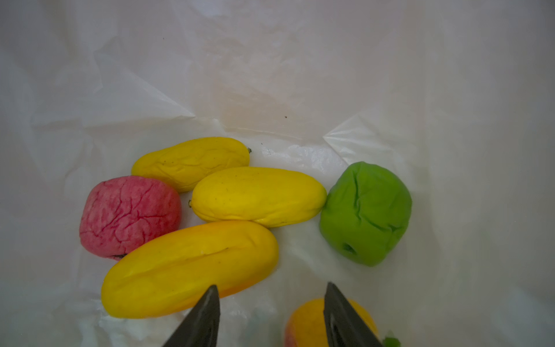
Distance and direction, both horizontal and vertical, from the gripper's aim to the orange-yellow fruit at (306,324)? (in cm) Digits only. Count right and up as positive.
Answer: (2.2, -3.7)
Looking down from my wrist, is the green fruit at (365,213) off to my left?
Answer: no
Estimate the left/right move needed to align the gripper with the pink-red fruit at (129,216). (in cm) Digits only. Positive means right.
Answer: -10.3
Relative to my fingertips, how far to the side is the large yellow fruit at (192,267)? (in cm) Digits only. Use signs: + is right.
Answer: -5.2
How far forward is the orange-yellow fruit at (306,324), measured from the fingertips along where the gripper points? (in cm) Digits only.
Answer: 0.8
